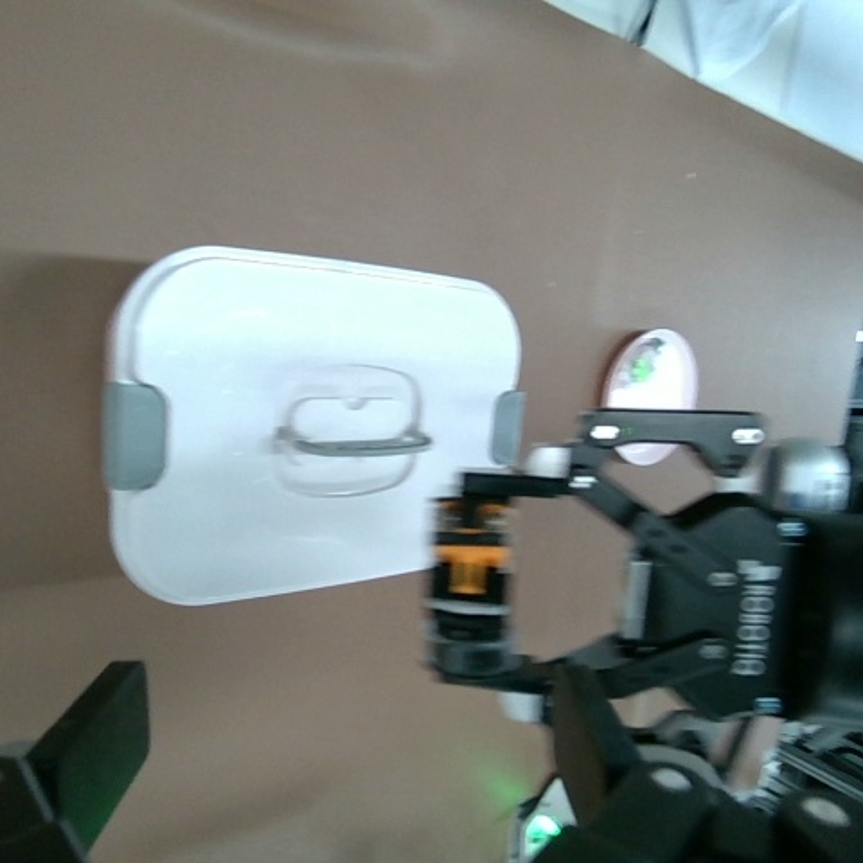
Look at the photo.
- The box near (x=308, y=423) is the target. How far do I shift sideways and vertically to align? Tell me briefly.
- Correction is 5.0 cm to the left and 4.5 cm up.
- From the tips of the fingers, how far forward along the approach axis is the box near (x=308, y=423)? Tell me briefly.
- Roughly 32.8 cm.
